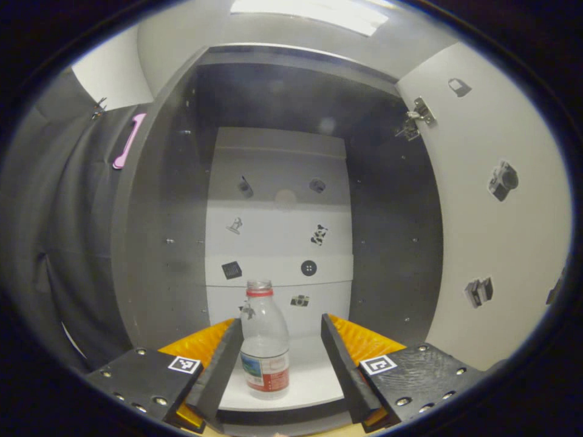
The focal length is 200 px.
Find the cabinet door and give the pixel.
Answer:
[495,207]

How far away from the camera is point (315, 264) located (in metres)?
0.410

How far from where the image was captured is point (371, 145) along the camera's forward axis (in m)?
0.361

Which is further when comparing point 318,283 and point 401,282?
point 318,283

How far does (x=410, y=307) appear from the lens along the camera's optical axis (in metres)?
0.230

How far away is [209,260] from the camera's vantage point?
355 millimetres

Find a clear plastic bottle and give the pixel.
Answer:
(265, 343)

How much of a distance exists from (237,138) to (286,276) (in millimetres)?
391

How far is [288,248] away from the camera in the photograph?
404mm

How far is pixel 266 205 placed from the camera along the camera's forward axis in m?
0.416

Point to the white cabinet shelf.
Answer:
[313, 379]

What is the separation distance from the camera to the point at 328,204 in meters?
0.452

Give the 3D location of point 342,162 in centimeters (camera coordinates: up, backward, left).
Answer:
(17.1, -48.9, -13.9)

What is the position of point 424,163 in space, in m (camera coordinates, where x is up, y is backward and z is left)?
(0.091, -0.225, -0.195)

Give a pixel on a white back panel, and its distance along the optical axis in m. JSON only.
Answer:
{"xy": [277, 207], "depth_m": 0.421}

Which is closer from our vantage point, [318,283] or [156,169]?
[156,169]

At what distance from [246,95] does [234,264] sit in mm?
390

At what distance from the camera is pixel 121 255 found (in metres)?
0.107

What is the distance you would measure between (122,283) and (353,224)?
1.453 feet

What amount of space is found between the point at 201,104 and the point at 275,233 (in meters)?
0.327
